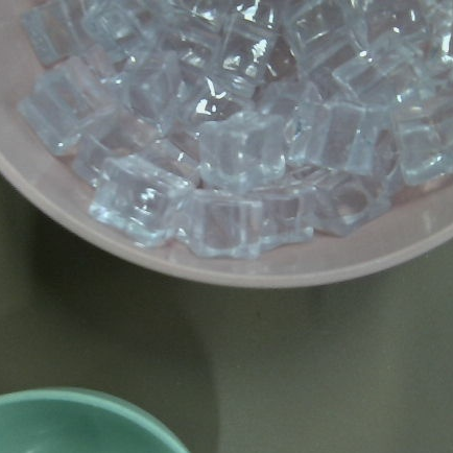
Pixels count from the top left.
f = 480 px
Input: closer to camera: the light blue cup located at (64, 444) or the ice located at (138, 198)?
Output: the ice
